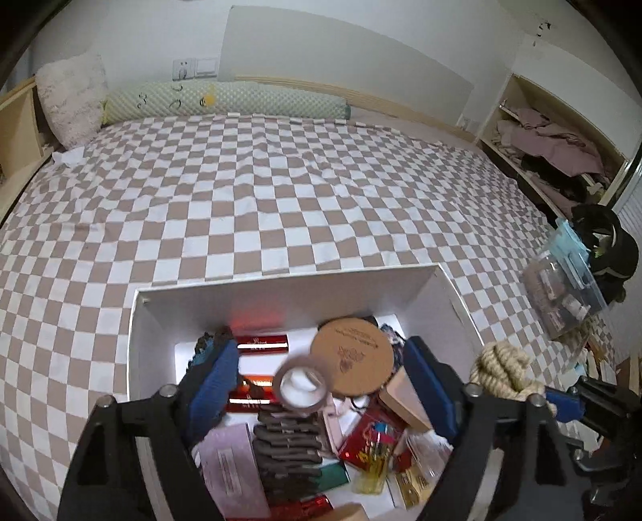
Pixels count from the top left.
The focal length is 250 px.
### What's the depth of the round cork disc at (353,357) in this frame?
The round cork disc at (353,357) sits about 26.3 cm away.

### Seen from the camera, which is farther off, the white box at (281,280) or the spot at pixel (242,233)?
The spot at pixel (242,233) is deeper.

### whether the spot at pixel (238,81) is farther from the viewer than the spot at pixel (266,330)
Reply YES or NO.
YES

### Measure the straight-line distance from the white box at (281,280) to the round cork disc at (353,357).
About 12.7 cm apart.

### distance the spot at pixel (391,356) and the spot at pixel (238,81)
About 91.8 cm.

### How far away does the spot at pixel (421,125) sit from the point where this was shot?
95.7 cm or so.

